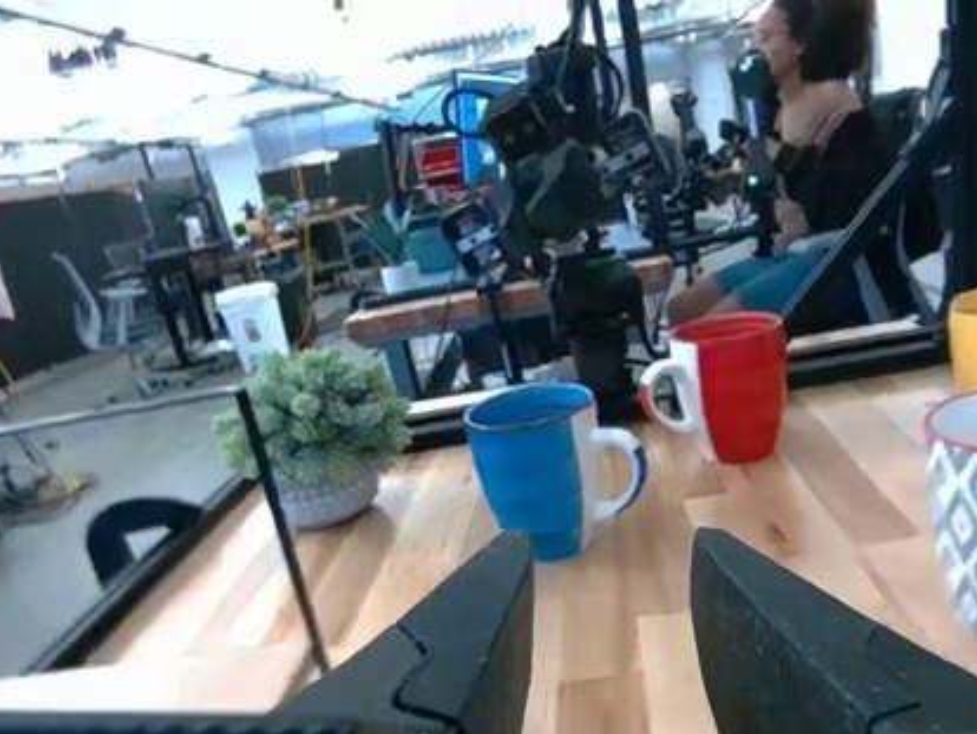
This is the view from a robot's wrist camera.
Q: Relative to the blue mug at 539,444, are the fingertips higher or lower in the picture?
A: lower
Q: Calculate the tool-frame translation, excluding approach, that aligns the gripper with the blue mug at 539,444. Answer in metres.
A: 0.020 to the left, then 0.113 down
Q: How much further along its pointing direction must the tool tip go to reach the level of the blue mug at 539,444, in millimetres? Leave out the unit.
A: 343
